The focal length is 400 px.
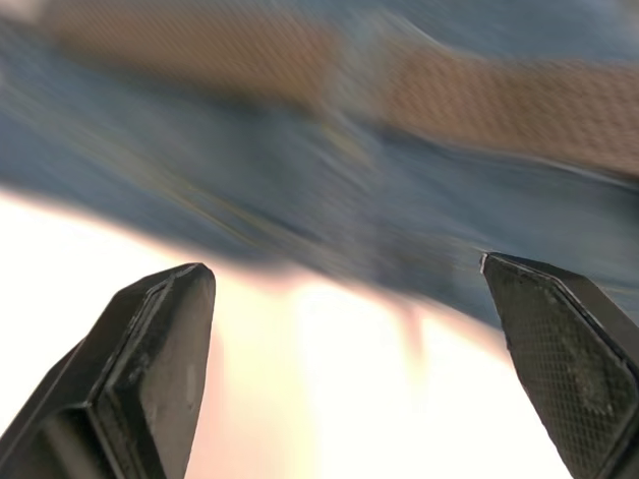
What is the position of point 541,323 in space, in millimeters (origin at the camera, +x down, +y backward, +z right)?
(16, -77, 43)

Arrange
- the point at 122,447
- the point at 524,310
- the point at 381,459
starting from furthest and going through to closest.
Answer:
the point at 381,459 → the point at 524,310 → the point at 122,447

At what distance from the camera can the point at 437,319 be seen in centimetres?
12.9

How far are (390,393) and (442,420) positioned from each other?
1.7cm

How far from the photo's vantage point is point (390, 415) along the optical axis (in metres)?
0.12

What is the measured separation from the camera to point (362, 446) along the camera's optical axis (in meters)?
0.12

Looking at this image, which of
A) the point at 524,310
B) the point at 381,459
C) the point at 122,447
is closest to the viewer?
the point at 122,447

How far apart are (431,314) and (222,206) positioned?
3.07 inches

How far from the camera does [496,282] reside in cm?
9.7

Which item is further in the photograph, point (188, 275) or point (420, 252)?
point (420, 252)

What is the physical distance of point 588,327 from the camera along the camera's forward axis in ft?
0.21

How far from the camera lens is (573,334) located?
0.07 meters

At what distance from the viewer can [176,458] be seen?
0.230 ft

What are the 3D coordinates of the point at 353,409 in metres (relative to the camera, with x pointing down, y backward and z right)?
(0.053, -0.126, 0.010)

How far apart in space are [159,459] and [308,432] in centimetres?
6.8

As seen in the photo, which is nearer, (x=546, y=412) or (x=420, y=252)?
(x=546, y=412)

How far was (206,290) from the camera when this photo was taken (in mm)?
93

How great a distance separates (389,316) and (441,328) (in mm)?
17

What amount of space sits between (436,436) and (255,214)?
89 millimetres

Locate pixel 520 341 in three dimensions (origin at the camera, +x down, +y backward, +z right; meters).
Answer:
(0.022, -0.087, 0.044)

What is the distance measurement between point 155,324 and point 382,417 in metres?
0.09

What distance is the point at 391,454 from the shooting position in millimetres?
120
